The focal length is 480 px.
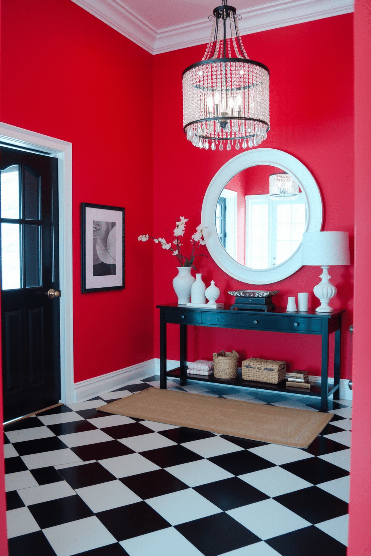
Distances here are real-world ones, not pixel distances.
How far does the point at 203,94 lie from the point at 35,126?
1.36 meters

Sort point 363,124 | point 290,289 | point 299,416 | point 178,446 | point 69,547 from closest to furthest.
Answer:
point 363,124 → point 69,547 → point 178,446 → point 299,416 → point 290,289

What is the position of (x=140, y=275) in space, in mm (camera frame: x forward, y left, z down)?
(5043, 482, -26)

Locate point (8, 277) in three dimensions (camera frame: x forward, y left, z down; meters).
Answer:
(3.57, 1.33, -0.01)

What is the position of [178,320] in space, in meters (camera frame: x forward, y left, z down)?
(4.49, 0.06, 0.40)

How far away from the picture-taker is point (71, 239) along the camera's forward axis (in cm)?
405

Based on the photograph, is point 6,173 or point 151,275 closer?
point 6,173

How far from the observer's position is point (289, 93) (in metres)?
4.47

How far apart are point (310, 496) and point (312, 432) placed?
93 cm

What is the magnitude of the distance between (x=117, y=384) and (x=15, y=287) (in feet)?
5.13

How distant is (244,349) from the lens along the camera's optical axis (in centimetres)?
475

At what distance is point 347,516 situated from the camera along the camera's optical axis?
7.57 feet

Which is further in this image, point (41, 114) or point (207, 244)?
point (207, 244)

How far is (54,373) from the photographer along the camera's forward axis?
4.01m

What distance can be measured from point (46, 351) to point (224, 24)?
2.78 m

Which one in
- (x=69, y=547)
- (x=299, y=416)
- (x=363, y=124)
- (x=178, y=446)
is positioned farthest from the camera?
(x=299, y=416)

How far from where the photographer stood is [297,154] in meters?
4.45

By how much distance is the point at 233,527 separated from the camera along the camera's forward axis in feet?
7.28

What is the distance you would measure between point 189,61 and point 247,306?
268cm

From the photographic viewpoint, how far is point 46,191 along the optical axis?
386 cm

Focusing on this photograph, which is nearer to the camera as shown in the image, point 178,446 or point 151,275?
point 178,446

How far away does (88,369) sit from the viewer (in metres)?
4.29

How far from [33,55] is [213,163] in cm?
197
